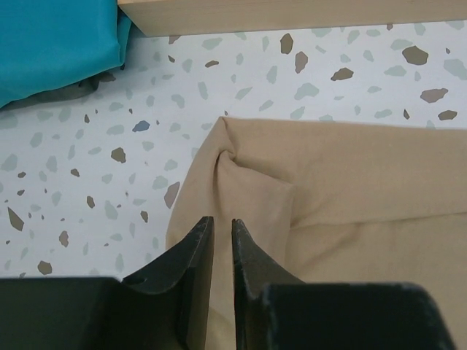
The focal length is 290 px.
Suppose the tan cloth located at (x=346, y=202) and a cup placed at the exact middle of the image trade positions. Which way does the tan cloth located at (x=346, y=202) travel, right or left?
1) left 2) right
1
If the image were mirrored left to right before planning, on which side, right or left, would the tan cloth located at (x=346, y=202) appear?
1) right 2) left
2
